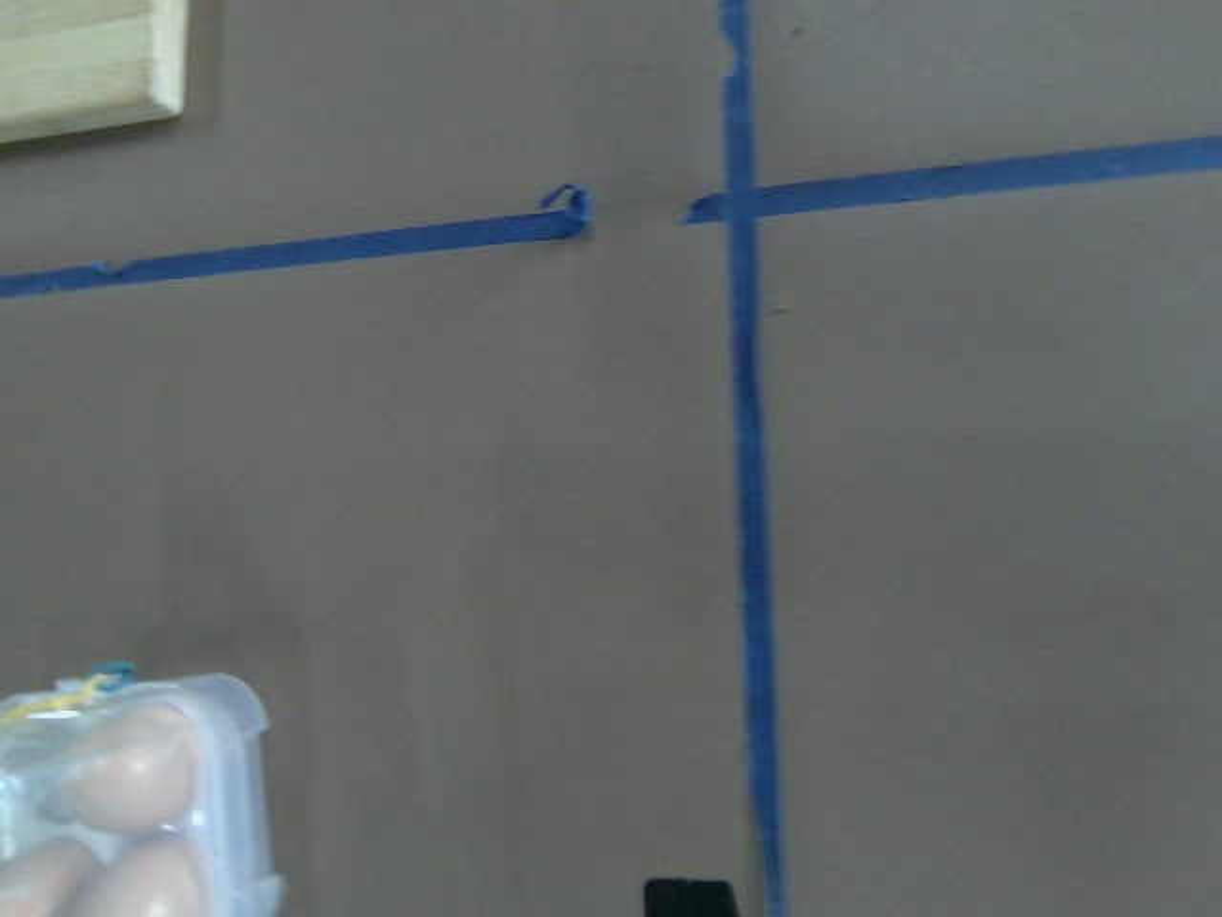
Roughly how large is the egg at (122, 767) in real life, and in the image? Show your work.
True size ~ 4.3 cm
Opposite edges: (67, 767), (197, 767)
Size in the image = 197 - 67 = 130 px
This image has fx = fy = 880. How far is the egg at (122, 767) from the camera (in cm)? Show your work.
Distance = focal length * true size / size in the image = 880 * 4.3 / 130 = 29.1 cm
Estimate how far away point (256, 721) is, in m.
0.330
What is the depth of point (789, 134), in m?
0.297
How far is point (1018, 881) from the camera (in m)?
0.262
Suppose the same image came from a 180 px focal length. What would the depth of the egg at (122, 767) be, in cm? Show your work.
Distance = focal length * true size / size in the image = 180 * 4.3 / 130 = 6.0 cm
